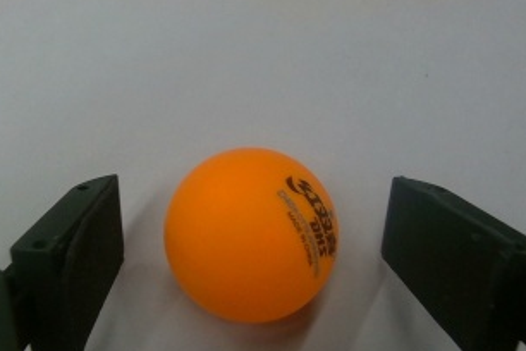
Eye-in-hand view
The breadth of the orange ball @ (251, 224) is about 3.7 centimeters.
